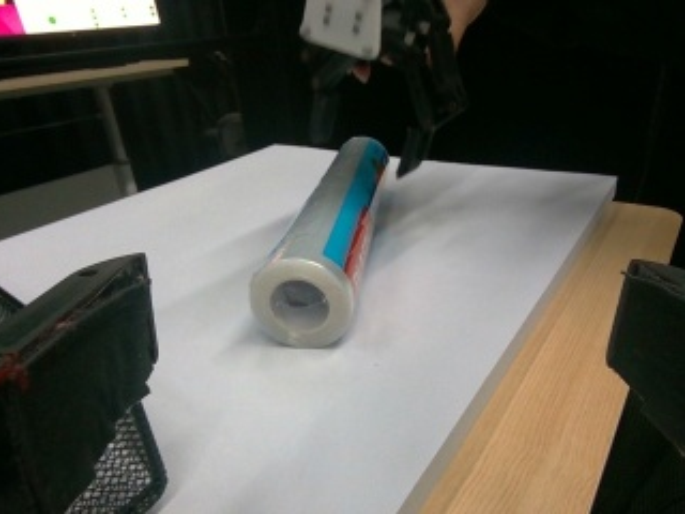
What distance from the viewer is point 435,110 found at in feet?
1.076

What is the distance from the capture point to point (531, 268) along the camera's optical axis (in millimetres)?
344

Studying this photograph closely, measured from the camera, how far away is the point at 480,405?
24.4cm

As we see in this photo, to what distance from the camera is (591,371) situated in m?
0.268

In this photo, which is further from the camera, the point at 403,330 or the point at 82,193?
the point at 82,193

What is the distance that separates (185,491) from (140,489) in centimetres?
2.0

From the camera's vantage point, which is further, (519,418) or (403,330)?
(403,330)

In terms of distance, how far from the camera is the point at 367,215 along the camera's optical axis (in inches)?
13.46

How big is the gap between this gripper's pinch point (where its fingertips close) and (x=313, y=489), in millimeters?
122

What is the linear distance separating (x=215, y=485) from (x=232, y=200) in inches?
15.35

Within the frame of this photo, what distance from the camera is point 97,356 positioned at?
7.1 cm

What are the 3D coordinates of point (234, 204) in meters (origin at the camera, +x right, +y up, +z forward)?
(-0.123, 0.060, 0.528)

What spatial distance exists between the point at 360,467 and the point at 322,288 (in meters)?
0.095

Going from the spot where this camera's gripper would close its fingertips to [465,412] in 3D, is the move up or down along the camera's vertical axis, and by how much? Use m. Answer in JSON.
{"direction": "down", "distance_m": 0.069}

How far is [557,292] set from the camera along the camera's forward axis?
1.119 ft

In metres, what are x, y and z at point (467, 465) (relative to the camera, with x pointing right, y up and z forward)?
(0.059, -0.098, 0.219)

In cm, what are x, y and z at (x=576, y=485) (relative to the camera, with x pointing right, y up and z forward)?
(10.4, -10.2, 20.6)

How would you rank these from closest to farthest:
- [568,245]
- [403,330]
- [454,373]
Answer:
[454,373]
[403,330]
[568,245]

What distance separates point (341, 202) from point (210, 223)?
204 millimetres

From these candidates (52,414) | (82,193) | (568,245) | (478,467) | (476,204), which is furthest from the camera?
(82,193)

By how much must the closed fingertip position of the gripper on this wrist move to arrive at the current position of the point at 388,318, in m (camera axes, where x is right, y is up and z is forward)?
(0.021, -0.032, 0.188)

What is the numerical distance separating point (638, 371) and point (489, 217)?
36.6 cm

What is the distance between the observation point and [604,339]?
293 millimetres

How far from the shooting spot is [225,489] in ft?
0.643

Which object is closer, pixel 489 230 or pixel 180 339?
pixel 180 339

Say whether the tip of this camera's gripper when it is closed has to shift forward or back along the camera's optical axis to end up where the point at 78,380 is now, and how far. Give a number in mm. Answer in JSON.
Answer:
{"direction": "back", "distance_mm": 48}

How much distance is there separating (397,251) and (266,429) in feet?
0.661
